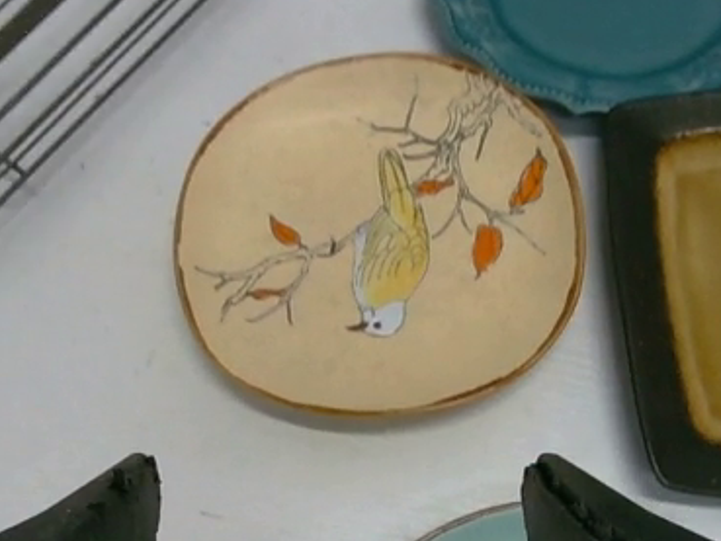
What's the depth of pixel (663,241) in this frame? Use centimeters. Digits only.
36.1
distance from camera to pixel (284,512)? Use centimeters. Digits only.
34.0
Does the camera see pixel (30,208) from a shorter distance than pixel (665,377)? Answer yes or no.
No.
Along the optical axis, what's the offset from pixel (606,520) to pixel (571,332)? Use centimeters. Digits only.
26.4
What is the depth value of pixel (176,137)? Use centimeters. Digits only.
43.9
Please compute the straight-line distance between pixel (663,241) and pixel (30,208). Use centimeters. Digits only.
33.0
